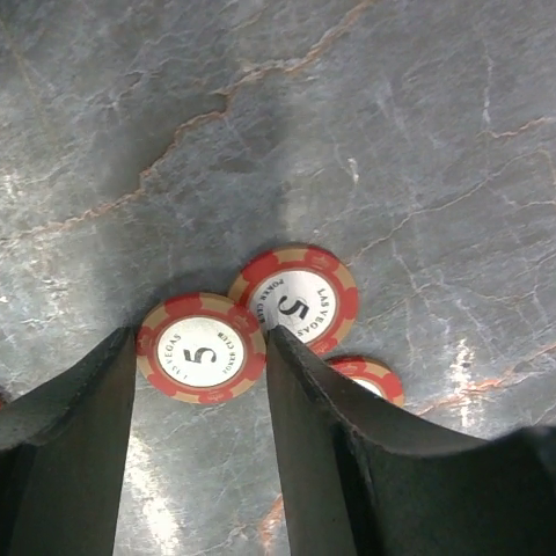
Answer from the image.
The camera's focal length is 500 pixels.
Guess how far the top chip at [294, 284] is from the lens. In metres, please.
0.145 metres
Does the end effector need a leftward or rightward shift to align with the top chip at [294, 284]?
right
